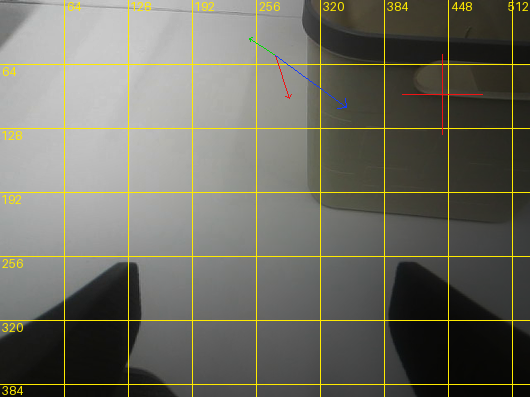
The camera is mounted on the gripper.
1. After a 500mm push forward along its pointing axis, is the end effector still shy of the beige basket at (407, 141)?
no
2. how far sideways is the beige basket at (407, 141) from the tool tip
120mm right
